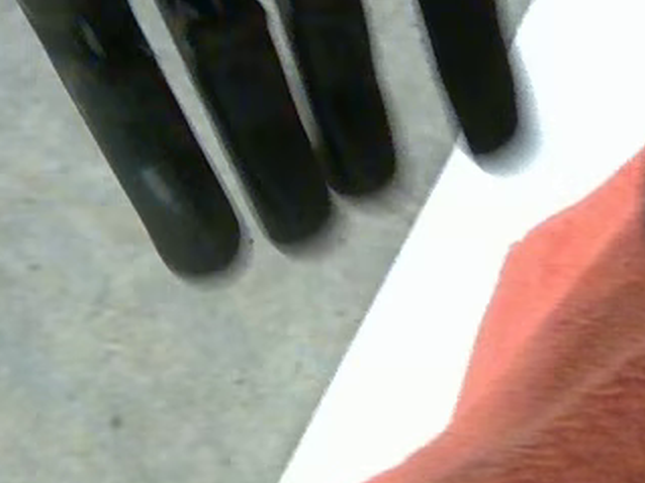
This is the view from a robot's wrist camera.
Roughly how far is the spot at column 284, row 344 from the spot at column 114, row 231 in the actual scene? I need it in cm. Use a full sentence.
The straight-line distance between the spot at column 284, row 344 and the spot at column 114, row 231 is 12.0 centimetres.
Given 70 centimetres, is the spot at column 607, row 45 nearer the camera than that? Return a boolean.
True
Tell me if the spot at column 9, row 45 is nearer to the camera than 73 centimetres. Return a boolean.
True
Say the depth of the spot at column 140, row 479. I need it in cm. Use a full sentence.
The camera's distance to the spot at column 140, row 479 comes out to 46.2 centimetres.
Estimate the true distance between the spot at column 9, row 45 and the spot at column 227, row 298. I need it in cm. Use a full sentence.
The real-world distance between the spot at column 9, row 45 and the spot at column 227, row 298 is approximately 18.9 centimetres.
